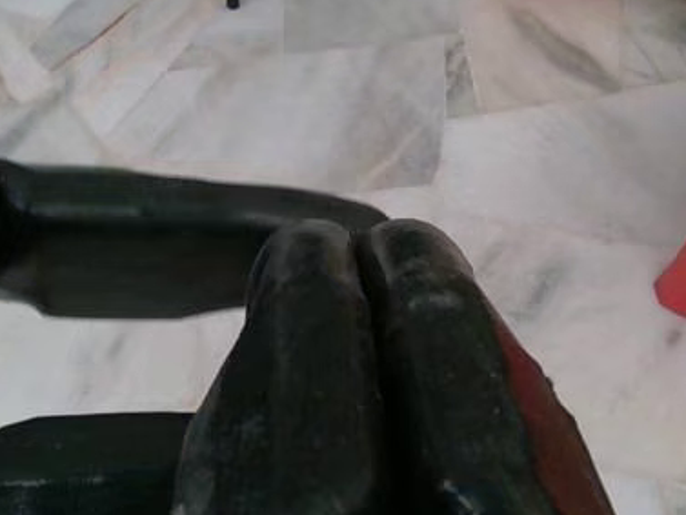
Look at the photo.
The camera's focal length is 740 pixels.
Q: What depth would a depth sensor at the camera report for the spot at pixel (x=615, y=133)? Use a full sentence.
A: From the viewpoint of this photo, the spot at pixel (x=615, y=133) is 113.1 centimetres away.
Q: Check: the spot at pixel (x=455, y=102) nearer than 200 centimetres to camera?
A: Yep.
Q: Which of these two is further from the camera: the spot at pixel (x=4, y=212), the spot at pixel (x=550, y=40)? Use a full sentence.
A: In this photo, of the spot at pixel (x=4, y=212) and the spot at pixel (x=550, y=40), the more distant one is the spot at pixel (x=550, y=40).
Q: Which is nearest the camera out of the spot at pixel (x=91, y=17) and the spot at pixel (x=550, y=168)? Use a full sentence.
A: Of the spot at pixel (x=91, y=17) and the spot at pixel (x=550, y=168), the camera is closer to the spot at pixel (x=550, y=168).
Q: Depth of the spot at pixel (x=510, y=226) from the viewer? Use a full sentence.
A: From the viewpoint of this photo, the spot at pixel (x=510, y=226) is 106.5 centimetres away.
